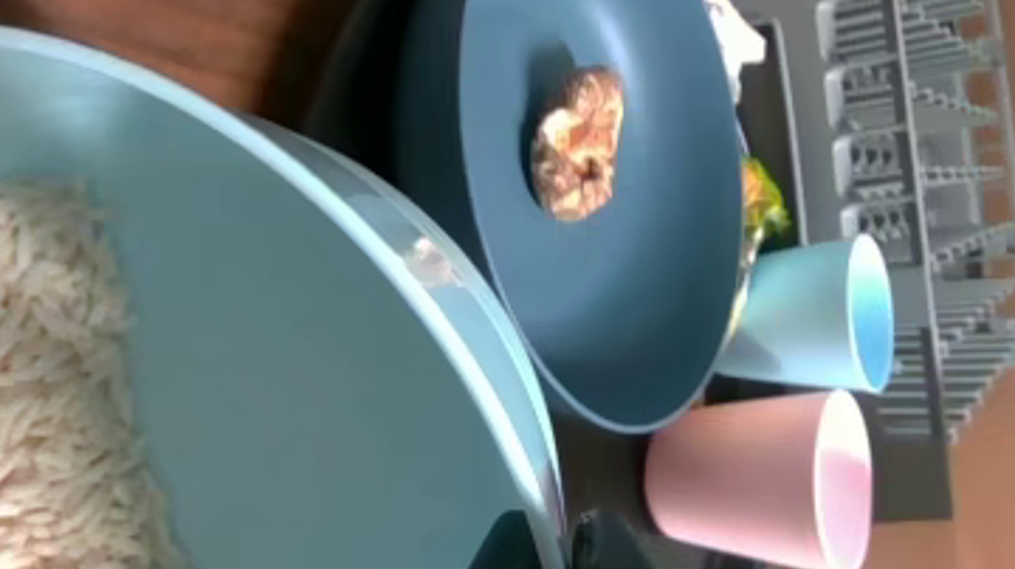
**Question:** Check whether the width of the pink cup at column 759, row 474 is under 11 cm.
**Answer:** yes

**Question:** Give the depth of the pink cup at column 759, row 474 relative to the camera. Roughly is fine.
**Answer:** 37 cm

